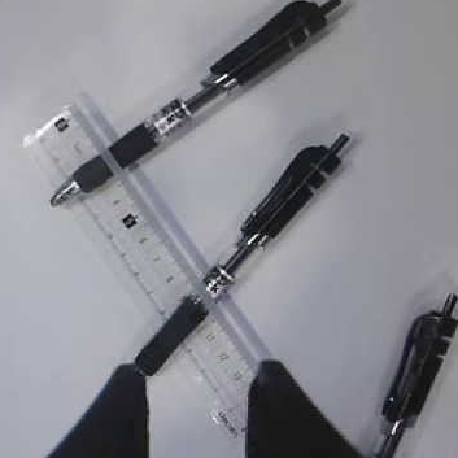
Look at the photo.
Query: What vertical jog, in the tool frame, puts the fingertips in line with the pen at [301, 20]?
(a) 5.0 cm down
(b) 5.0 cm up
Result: b
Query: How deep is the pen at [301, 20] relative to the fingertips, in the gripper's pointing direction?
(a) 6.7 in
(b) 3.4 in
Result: a
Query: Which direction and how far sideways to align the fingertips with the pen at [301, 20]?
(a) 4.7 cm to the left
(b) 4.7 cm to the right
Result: b
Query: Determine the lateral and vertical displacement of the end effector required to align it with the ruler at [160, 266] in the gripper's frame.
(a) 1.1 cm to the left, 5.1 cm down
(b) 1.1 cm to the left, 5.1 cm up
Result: a
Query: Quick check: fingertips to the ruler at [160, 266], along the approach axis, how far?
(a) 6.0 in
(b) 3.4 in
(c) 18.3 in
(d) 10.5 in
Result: a
